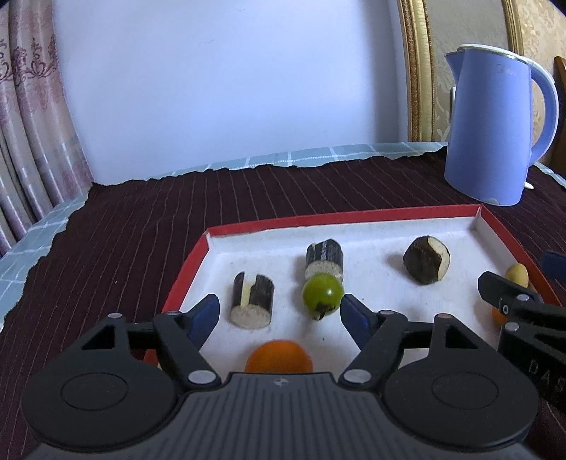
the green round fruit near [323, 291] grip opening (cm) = 3.2
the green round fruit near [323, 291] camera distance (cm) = 19.0
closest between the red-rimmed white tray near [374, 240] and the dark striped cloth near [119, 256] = red-rimmed white tray
